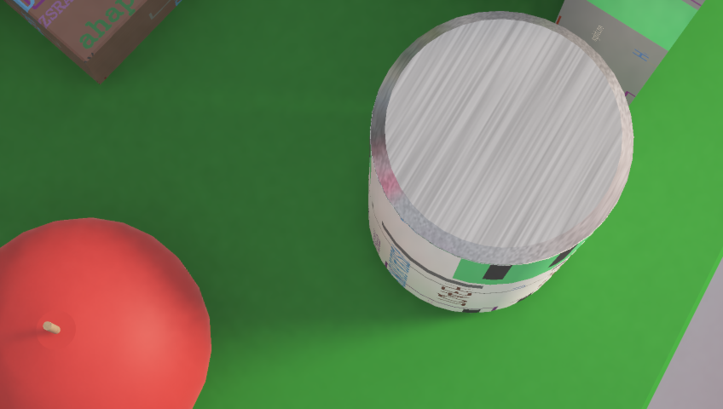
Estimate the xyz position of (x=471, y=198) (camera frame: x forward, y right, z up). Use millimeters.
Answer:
(334, 30, 2)

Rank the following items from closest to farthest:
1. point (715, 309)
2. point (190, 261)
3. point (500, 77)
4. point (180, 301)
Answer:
point (500, 77)
point (180, 301)
point (190, 261)
point (715, 309)

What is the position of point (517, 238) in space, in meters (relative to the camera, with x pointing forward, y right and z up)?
(0.331, 0.042, -0.009)

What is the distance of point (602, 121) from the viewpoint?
1.111ft

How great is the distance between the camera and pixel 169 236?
0.444 metres

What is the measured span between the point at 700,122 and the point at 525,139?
141 mm

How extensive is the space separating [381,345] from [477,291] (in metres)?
0.063

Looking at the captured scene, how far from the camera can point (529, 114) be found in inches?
13.35

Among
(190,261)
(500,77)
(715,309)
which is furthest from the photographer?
(715,309)

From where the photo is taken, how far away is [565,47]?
0.343 m

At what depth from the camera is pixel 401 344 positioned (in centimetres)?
43.5

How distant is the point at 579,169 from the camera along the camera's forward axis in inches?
13.21

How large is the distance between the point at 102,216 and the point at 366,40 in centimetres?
11.8

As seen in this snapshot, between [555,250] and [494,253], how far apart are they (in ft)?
0.056

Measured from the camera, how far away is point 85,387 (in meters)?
0.360

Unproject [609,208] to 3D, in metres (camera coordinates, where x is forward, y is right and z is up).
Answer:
(0.336, 0.068, -0.001)

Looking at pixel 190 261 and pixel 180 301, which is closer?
pixel 180 301

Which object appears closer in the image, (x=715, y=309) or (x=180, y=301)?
(x=180, y=301)

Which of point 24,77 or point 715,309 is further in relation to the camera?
point 715,309

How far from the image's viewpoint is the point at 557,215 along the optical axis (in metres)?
0.333

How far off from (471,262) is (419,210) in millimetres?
21

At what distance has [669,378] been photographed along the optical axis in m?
1.156

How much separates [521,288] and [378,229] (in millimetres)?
50
